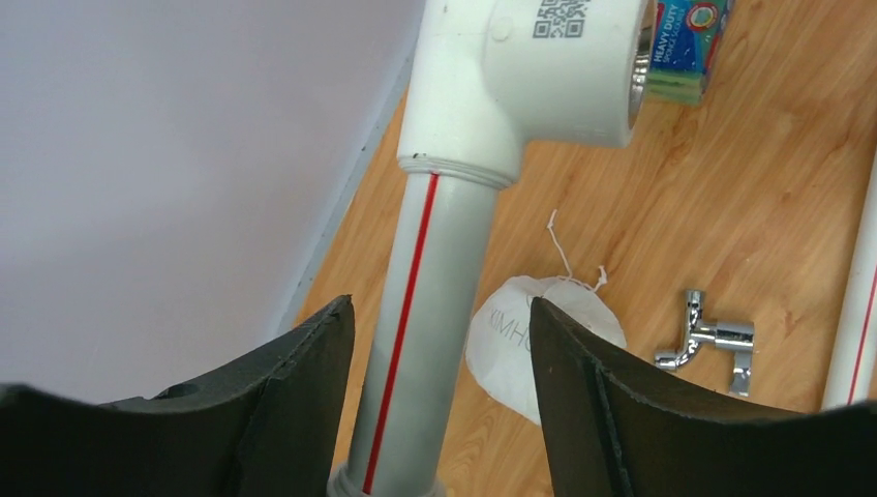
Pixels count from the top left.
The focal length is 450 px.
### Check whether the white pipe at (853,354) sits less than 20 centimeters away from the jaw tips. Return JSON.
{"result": false}

